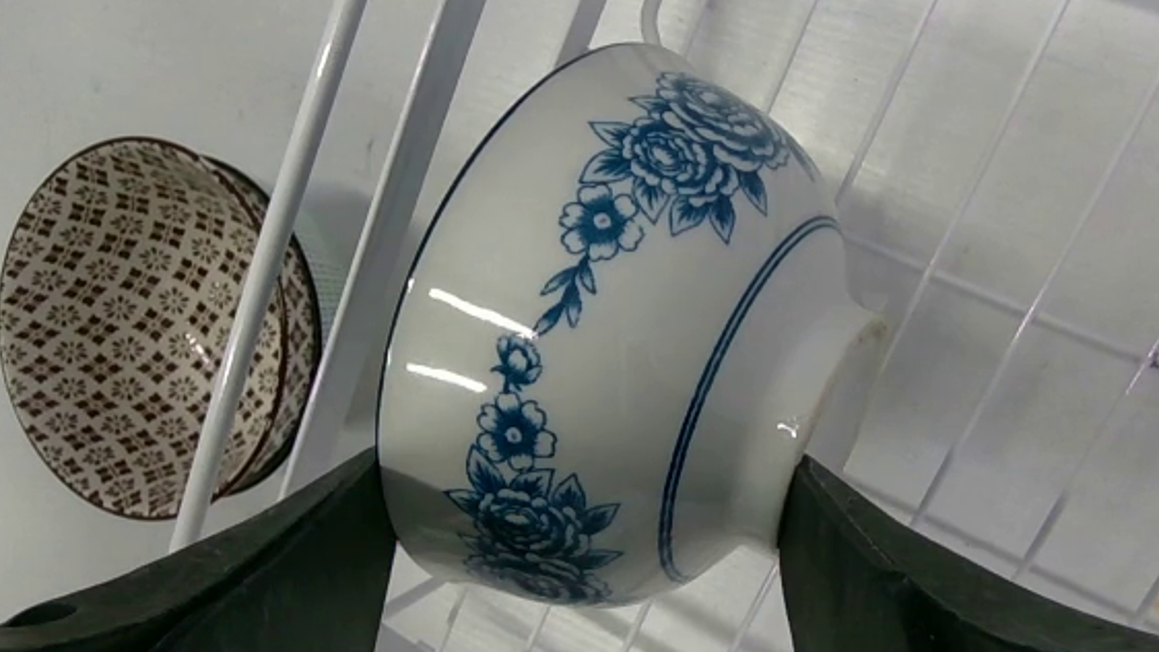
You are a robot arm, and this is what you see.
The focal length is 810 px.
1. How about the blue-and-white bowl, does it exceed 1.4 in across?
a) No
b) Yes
b
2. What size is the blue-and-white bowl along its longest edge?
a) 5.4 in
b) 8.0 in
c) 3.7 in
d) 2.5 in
c
